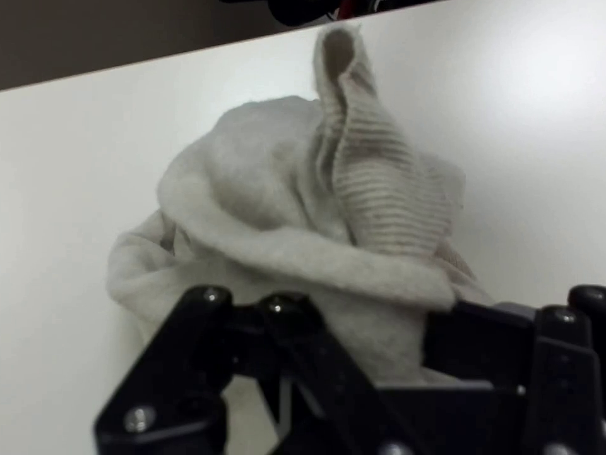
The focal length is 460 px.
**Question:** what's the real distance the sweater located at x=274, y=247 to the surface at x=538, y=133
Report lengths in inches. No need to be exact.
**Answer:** 16 in

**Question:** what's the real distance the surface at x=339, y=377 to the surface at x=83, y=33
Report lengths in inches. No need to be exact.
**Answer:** 70 in

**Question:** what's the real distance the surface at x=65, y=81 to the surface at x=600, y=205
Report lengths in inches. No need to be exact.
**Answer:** 20 in

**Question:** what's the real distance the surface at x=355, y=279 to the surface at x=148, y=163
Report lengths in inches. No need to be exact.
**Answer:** 13 in

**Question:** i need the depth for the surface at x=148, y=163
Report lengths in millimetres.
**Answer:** 414 mm

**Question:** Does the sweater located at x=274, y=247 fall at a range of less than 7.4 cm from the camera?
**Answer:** no

